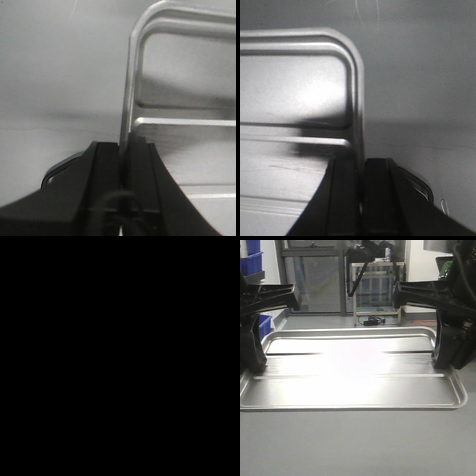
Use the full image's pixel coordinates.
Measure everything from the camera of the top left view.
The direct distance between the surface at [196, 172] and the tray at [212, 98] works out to 5.2 cm.
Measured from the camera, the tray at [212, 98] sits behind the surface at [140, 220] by 9.7 cm.
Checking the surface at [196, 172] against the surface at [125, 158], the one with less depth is the surface at [125, 158].
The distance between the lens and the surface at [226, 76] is 16.5 cm.
